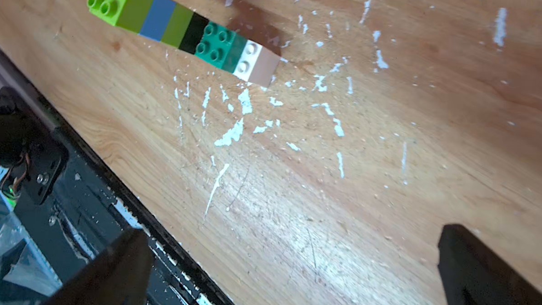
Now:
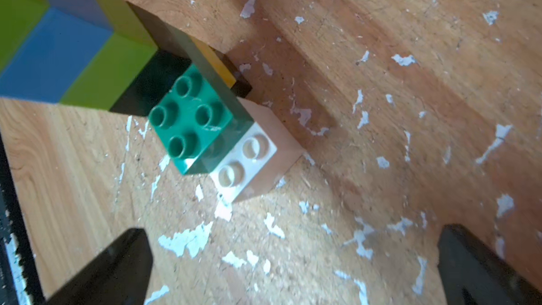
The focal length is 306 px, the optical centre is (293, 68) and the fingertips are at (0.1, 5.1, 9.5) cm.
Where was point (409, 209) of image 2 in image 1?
[337, 59]
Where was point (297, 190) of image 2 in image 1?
[282, 78]
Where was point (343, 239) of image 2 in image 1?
[311, 88]
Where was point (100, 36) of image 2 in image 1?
[172, 5]
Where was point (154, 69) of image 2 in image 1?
[194, 23]
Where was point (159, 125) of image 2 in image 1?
[201, 52]
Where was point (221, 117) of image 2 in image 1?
[230, 35]
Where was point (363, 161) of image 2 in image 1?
[310, 48]
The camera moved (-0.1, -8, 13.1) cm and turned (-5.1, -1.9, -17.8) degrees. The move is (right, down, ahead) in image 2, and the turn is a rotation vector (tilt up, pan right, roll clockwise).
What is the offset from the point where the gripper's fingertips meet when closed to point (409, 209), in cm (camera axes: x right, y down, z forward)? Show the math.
Same point in image 1: (337, 59)
Lens distortion: small
With the camera's turn undone = (337, 59) rotated by (5.1, 1.9, 17.8) degrees = (352, 48)
Disparity in y = 48 - 209 = -161 px
Pixels from centre = 48 - 68 = -20 px
Depth = (focal length * move down - pixels from centre * move ahead) / disparity = (306 * (-8) - (-20) * 13.1) / (-161) = (-2448 - (-262)) / (-161) = -2186 / (-161) = 13.6 cm
Right of the camera: about 5.2 cm
Down from the camera: about 5.9 cm
From the fingertips = (right, down, depth) - fingertips = (5.2, 5.9, 13.6) - (0.1, 5.1, 9.5) = (5.1, 0.8, 4.1) cm
Between the fingers? no
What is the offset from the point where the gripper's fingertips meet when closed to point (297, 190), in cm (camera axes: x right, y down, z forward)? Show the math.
Same point in image 1: (282, 78)
Lens distortion: small
With the camera's turn undone = (282, 78) rotated by (5.1, 1.9, 17.8) degrees = (294, 49)
Disparity in y = 49 - 190 = -141 px
Pixels from centre = 49 - 68 = -19 px
Depth = (focal length * move down - pixels from centre * move ahead) / disparity = (306 * (-8) - (-19) * 13.1) / (-141) = (-2448 - (-248.9)) / (-141) = -2199.1 / (-141) = 15.6 cm
Right of the camera: about 0.2 cm
Down from the camera: about 5.8 cm
From the fingertips = (right, down, depth) - fingertips = (0.2, 5.8, 15.6) - (0.1, 5.1, 9.5) = (0.1, 0.7, 6.1) cm
Between the fingers? no
